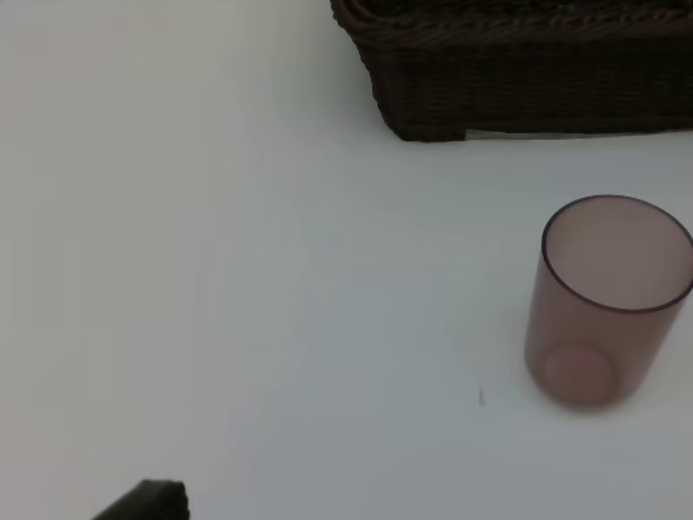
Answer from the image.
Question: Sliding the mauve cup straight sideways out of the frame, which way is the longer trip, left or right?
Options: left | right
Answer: left

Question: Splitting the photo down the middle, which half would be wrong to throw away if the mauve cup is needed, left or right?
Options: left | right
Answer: right

